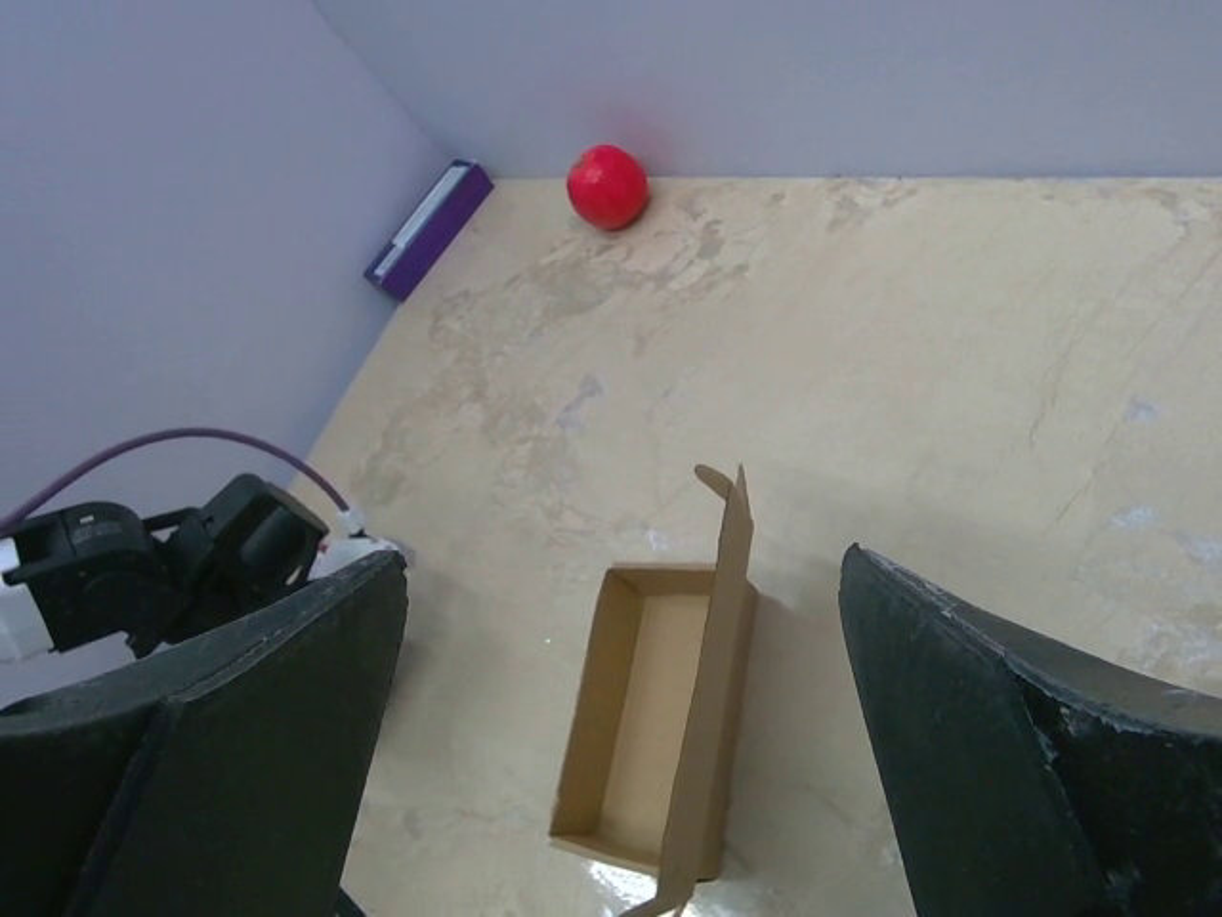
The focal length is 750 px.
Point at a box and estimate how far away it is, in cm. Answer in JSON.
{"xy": [642, 797], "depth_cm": 49.1}
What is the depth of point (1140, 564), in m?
0.41
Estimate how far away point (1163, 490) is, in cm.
42.1
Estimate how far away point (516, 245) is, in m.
0.84
